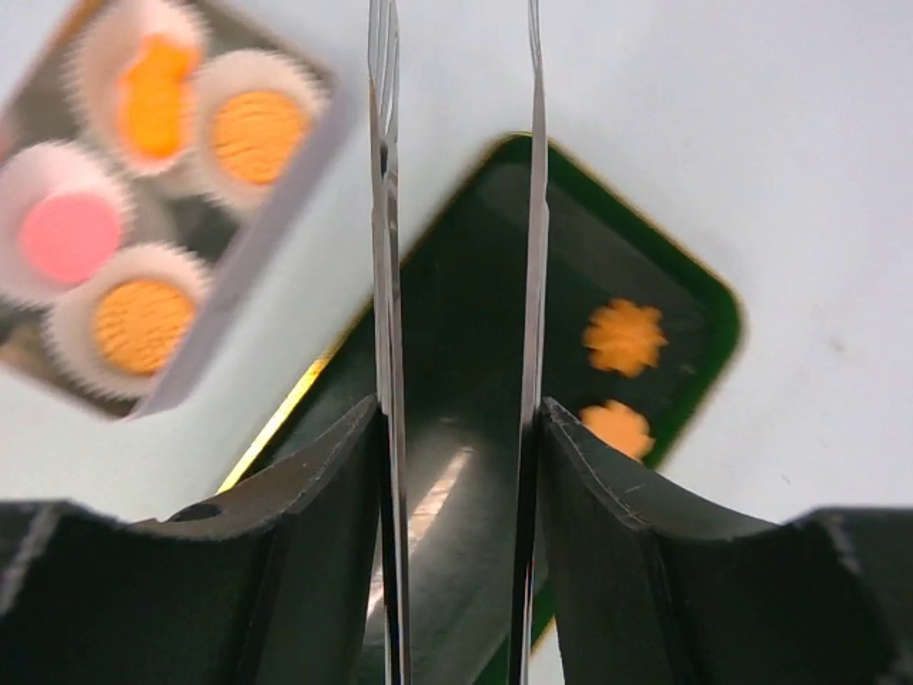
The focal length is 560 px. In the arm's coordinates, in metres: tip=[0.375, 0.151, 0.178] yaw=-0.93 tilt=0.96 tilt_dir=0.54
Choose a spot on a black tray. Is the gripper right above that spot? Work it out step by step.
Black tray: at (464, 274)
Going straight down, the gripper lands at: (421, 395)
Offset right in the picture ≈ 0.023 m
Offset up in the picture ≈ 0.066 m
Picture right, in the arm's axes = (cos(yaw), sin(yaw)) = (cos(-0.93), sin(-0.93)) = (0.598, -0.802)
Picture up, in the arm's axes = (-sin(yaw), cos(yaw)) = (0.802, 0.598)
Move = offset right * picture right + offset up * picture up = 0.023 * (0.598, -0.802) + 0.066 * (0.802, 0.598) = (0.067, 0.021) m
Target = tip + move = (0.375, 0.151) + (0.067, 0.021) = (0.442, 0.172) m
Length of the move = sqrt(0.067^2 + 0.021^2) = 0.070 m
Lined up (within 0.02 m)? 0.070 >= 0.02, so no
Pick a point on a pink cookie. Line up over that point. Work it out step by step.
Pink cookie: at (72, 231)
Going straight down, the gripper lands at: (421, 395)
Offset right in the picture ≈ -0.174 m
Offset up in the picture ≈ 0.081 m
Picture right, in the arm's axes = (cos(yaw), sin(yaw)) = (cos(-0.93), sin(-0.93)) = (0.598, -0.802)
Picture up, in the arm's axes = (-sin(yaw), cos(yaw)) = (0.802, 0.598)
Move = offset right * picture right + offset up * picture up = -0.174 * (0.598, -0.802) + 0.081 * (0.802, 0.598) = (-0.039, 0.188) m
Target = tip + move = (0.375, 0.151) + (-0.039, 0.188) = (0.336, 0.339) m
Length of the move = sqrt((-0.039)^2 + 0.188^2) = 0.192 m
Lined up before moving (within 0.02 m)? 0.192 >= 0.02, so no
